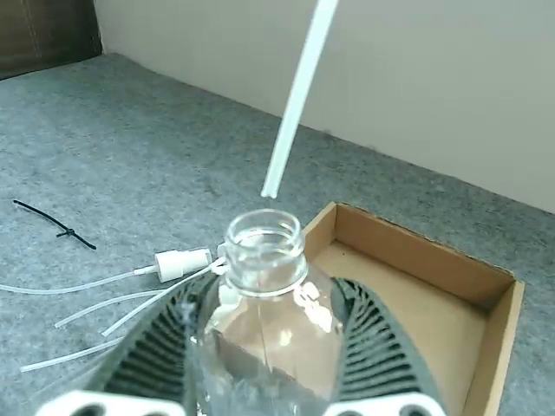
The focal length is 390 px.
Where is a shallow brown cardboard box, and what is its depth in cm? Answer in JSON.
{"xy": [417, 294], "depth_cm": 31.6}
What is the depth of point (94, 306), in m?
0.286
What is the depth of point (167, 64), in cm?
63.7
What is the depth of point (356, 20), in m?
0.435
